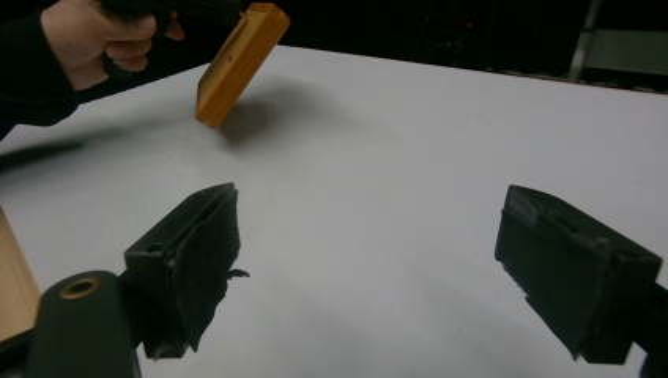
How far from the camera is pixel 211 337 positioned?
0.183m

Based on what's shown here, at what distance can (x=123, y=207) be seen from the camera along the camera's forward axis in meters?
0.292

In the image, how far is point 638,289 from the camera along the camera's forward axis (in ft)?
0.202

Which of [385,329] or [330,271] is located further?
[330,271]

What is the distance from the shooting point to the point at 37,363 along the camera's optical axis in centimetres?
4.5

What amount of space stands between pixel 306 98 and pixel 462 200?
27.0 centimetres

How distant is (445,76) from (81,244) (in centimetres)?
44.0

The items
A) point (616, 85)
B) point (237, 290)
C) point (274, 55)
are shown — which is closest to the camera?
point (237, 290)

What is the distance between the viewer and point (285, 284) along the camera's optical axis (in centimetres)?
20.7

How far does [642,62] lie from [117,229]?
5.994 ft

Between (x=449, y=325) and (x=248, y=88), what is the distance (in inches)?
17.28

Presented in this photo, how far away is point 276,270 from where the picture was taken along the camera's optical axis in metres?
0.216

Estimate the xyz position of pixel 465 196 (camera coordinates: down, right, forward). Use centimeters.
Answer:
(0.6, 9.8, 25.4)

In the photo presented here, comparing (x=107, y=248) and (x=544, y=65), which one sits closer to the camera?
(x=107, y=248)

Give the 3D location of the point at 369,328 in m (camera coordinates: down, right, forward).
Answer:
(0.073, 0.019, 0.178)

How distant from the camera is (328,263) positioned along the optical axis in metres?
0.216

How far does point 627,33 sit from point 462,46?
2.236ft

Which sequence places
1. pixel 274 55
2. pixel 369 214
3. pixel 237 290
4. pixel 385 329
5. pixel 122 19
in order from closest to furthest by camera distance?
pixel 385 329 → pixel 237 290 → pixel 369 214 → pixel 122 19 → pixel 274 55

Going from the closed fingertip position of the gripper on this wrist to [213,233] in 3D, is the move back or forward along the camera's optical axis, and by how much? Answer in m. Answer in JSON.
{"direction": "back", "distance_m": 0.033}

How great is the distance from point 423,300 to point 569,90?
1.102 ft

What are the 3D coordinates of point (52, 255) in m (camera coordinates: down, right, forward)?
(0.050, -0.207, 0.251)

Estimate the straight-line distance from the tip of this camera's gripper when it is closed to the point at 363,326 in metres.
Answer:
0.094

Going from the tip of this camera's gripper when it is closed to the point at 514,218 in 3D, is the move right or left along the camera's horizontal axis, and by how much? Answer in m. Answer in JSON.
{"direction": "right", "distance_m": 0.038}

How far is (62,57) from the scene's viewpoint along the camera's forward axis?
31.7 cm

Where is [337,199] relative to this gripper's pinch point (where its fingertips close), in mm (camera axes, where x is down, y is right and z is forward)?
(2, -5, 157)

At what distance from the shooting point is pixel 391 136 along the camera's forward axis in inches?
13.41

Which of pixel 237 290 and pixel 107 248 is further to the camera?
pixel 107 248
